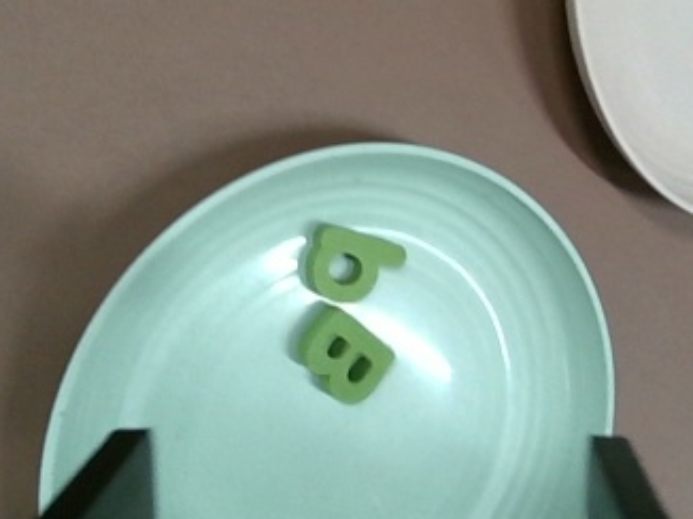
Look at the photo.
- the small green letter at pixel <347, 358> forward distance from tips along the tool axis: 11.4 cm
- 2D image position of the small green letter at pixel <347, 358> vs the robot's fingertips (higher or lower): higher
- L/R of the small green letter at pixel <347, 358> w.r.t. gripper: left
